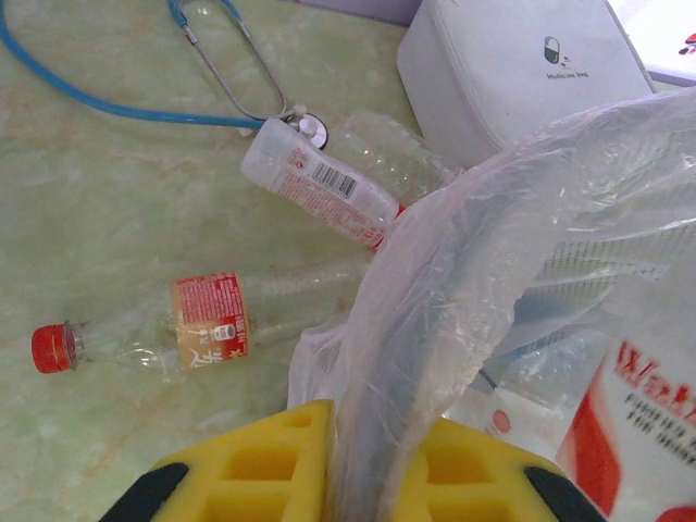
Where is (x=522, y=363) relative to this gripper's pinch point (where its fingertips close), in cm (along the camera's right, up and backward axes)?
(6.6, -1.0, -6.8)

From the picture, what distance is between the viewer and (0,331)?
291 mm

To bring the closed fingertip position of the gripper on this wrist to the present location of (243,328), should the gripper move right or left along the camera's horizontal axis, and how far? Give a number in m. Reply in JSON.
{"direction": "left", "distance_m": 0.072}

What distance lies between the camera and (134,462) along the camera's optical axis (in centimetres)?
28.7

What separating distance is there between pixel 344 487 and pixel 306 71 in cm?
45.1

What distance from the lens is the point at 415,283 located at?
0.075 m

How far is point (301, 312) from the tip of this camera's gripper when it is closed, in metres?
0.266

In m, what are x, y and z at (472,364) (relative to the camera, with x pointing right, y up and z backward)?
(0.021, -0.017, -0.071)

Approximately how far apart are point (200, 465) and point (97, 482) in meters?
0.282

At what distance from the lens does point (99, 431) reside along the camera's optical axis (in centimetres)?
28.7

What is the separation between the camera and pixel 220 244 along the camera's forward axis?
35.8cm

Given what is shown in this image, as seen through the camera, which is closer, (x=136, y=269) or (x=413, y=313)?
(x=413, y=313)

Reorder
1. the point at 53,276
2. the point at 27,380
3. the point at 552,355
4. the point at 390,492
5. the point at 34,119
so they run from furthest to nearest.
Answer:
the point at 34,119
the point at 53,276
the point at 27,380
the point at 552,355
the point at 390,492

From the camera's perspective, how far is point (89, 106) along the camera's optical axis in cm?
36.4

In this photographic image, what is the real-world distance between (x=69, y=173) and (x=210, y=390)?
0.683ft

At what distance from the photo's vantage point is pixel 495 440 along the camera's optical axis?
7.1cm

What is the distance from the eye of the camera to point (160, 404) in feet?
0.997

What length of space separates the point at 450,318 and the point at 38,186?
372 millimetres

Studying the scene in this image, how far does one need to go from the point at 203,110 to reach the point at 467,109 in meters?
0.242

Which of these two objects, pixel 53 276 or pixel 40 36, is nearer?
pixel 53 276

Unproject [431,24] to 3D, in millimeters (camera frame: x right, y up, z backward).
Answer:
(82, 232, -416)

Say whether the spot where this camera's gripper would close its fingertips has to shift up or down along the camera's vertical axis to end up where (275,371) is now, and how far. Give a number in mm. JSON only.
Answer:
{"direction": "down", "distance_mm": 57}

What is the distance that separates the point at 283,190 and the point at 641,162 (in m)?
0.284

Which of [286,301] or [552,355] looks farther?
[286,301]

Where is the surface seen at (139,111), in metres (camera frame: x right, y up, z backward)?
(-0.178, 0.128, -0.363)

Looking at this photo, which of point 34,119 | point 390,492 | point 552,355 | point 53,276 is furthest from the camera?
point 34,119

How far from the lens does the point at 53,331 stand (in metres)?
0.263
